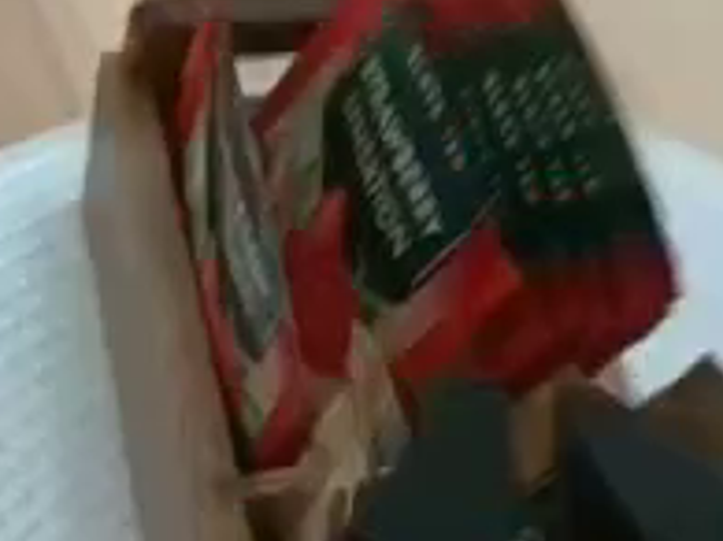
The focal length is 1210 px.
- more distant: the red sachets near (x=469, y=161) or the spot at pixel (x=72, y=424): the spot at pixel (x=72, y=424)
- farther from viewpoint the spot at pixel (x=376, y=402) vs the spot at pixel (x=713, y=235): the spot at pixel (x=713, y=235)
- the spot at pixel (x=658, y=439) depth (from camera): 9.3 centimeters
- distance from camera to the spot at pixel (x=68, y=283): 24.3 centimeters
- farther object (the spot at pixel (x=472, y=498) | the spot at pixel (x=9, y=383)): the spot at pixel (x=9, y=383)
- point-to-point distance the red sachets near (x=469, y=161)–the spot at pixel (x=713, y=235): 13.8 centimeters
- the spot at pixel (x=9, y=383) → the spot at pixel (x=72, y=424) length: 1.4 centimeters
